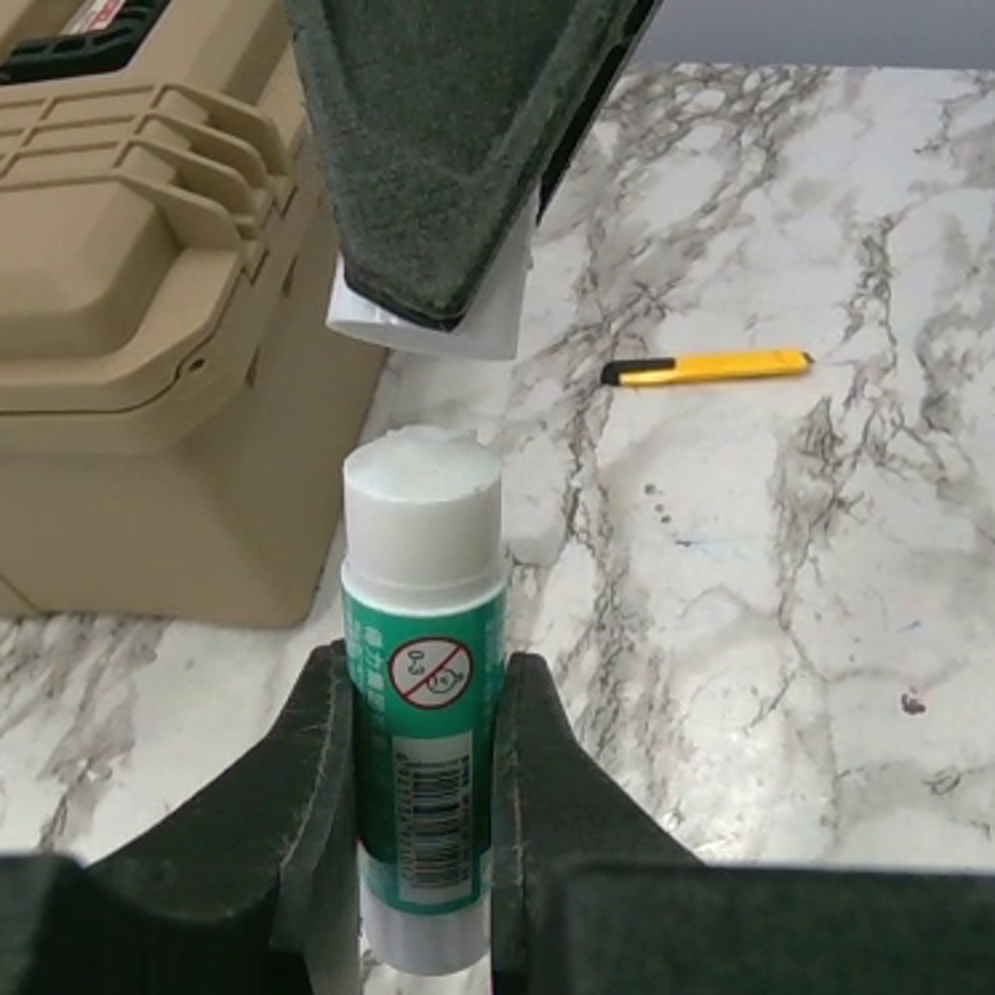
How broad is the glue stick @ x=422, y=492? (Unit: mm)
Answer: 16 millimeters.
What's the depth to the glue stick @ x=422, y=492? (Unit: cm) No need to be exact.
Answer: 11 centimeters.
